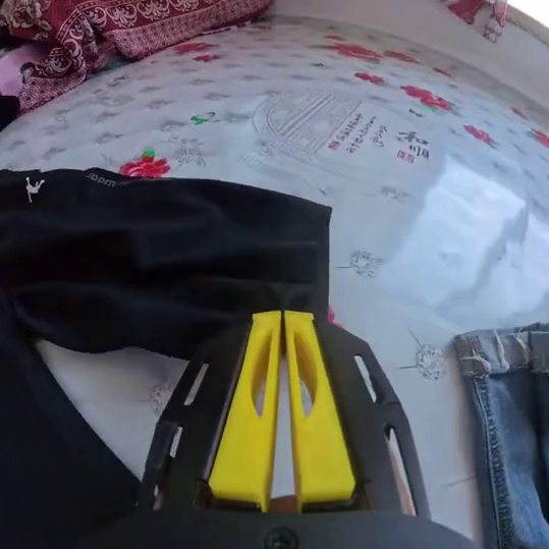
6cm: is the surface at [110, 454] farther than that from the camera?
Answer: Yep.
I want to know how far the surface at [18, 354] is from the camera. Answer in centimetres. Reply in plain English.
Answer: Estimated at 17.6cm.
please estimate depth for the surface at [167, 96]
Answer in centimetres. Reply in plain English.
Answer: Roughly 47.5cm.
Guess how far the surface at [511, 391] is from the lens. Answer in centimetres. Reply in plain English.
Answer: Roughly 17.8cm from the viewpoint.
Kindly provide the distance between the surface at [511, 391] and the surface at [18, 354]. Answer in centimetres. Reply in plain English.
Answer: Estimated: 42.3cm.
